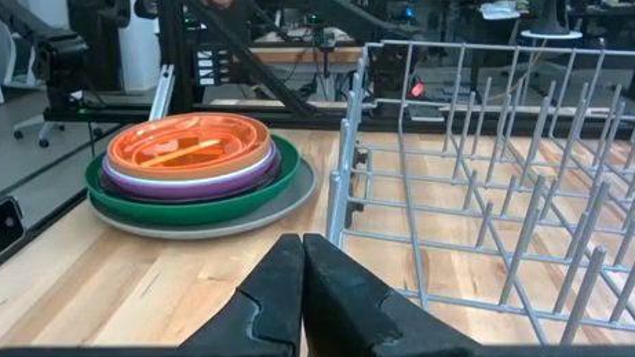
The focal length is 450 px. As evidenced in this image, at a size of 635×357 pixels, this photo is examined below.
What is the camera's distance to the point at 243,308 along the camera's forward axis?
68 mm

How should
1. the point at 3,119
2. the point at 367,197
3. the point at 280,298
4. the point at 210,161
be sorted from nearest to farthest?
the point at 280,298 < the point at 210,161 < the point at 367,197 < the point at 3,119

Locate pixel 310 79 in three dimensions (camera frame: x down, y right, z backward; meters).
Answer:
(-0.473, -0.037, -2.147)

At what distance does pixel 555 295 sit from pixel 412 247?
119 mm

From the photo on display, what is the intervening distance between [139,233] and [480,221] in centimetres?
34.0

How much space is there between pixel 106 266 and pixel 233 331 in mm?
374

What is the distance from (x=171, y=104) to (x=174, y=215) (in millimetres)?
413

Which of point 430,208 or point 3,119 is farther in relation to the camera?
point 3,119

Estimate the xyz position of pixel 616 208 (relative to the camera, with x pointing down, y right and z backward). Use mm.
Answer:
(31, 307, -493)

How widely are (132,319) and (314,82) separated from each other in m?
1.890

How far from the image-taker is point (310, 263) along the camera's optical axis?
3.48 inches

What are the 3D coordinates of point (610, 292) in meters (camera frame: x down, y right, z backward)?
(0.087, 0.222, -0.364)

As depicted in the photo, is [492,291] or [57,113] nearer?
[492,291]

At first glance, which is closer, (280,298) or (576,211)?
(280,298)

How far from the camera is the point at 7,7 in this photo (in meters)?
0.746

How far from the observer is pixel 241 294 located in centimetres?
7.3

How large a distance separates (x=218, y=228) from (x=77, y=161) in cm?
287.9

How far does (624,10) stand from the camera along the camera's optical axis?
145.76 inches

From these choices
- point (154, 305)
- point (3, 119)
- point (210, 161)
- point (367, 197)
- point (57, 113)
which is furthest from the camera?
point (3, 119)

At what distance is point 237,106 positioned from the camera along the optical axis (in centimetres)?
83.7

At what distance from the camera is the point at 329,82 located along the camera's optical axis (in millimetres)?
2069

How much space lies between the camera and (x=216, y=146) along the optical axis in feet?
1.655

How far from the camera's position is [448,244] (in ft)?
1.394
